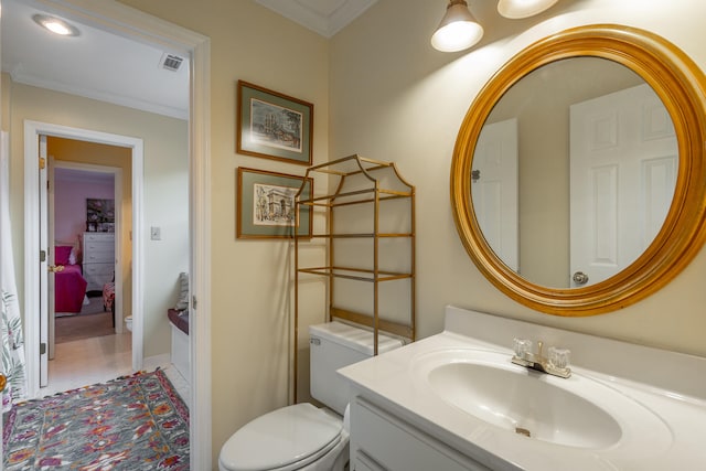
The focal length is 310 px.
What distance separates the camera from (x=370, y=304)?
63.6 inches

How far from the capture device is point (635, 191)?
0.86 meters

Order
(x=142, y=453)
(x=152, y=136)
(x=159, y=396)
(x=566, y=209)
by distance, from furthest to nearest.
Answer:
1. (x=152, y=136)
2. (x=159, y=396)
3. (x=142, y=453)
4. (x=566, y=209)

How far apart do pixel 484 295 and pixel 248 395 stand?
126cm

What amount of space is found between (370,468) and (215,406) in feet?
3.22

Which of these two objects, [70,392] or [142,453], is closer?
[142,453]

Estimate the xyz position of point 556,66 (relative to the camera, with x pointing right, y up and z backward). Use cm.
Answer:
(66, 54, -100)

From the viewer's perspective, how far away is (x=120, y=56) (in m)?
2.15

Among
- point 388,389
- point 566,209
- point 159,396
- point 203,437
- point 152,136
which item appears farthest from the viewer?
point 152,136

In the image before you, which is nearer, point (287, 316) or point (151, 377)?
point (287, 316)

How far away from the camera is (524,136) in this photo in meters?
1.09

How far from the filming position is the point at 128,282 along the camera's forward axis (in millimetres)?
3619

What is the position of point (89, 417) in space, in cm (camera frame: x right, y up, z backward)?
(-174, -120, -206)

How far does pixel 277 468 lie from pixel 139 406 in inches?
68.1

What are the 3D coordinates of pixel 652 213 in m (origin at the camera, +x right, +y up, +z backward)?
(0.80, 0.06, -0.83)

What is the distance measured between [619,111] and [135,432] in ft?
9.27

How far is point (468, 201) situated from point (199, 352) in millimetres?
1349

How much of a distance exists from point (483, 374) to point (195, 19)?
6.20 feet

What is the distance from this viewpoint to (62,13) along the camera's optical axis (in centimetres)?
120

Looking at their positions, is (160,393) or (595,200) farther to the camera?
(160,393)

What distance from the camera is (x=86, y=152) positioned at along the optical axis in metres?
3.51

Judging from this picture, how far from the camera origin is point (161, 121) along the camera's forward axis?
9.75 ft

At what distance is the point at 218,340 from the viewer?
1.50m
